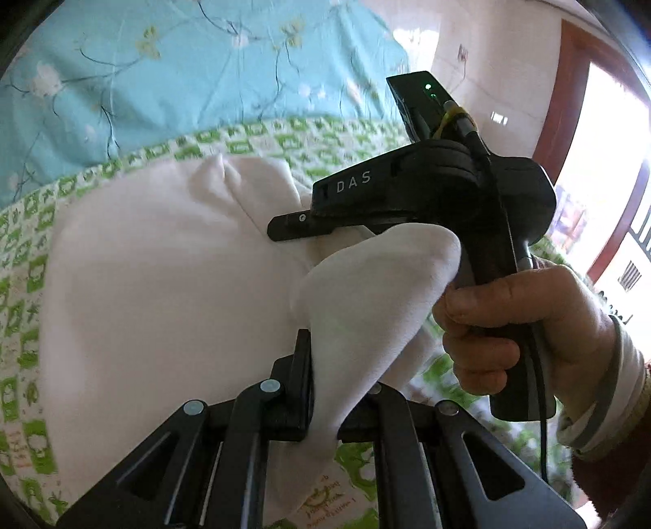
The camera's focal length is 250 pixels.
Estimate the real-world distance between the spot at pixel column 510, row 266 and the spot at pixel column 210, row 76. (Unit: centimeters) Use a full sentence.
A string stretched from the spot at pixel column 510, row 266 to the spot at pixel column 210, row 76 would measure 46.4 cm.

Camera distance of the spot at pixel column 293, row 138? (Unit: centimeters) Use a full sentence.
From the lens, the spot at pixel column 293, row 138 is about 37.4 cm away.

Which one is closer to the lens, the spot at pixel column 252, row 392 or the spot at pixel column 514, row 146, in this image? Use a full sentence.
Between the spot at pixel column 252, row 392 and the spot at pixel column 514, row 146, the one that comes first in depth is the spot at pixel column 252, row 392.

When you look at this photo, can you tell me which of the two, the spot at pixel column 210, row 76 or the spot at pixel column 433, row 385, is positioned farther away from the camera that took it? Use a full sentence.
Comparing the spot at pixel column 210, row 76 with the spot at pixel column 433, row 385, the object at greater depth is the spot at pixel column 210, row 76.

Let me know the depth of the spot at pixel column 477, row 303. (Unit: centimeters) Use a full sentence.
The spot at pixel column 477, row 303 has a depth from the camera of 8.8 cm.

What is the direct line distance between the spot at pixel column 252, row 392 and the spot at pixel column 433, row 385? (Unit: centimeters) Use a full sentence.
The distance separating the spot at pixel column 252, row 392 and the spot at pixel column 433, row 385 is roughly 13.1 cm.

Compute the depth of the spot at pixel column 510, row 266 in camera coordinates. (Unit: centimeters) Use a full sentence.
The spot at pixel column 510, row 266 sits 8.6 cm from the camera.

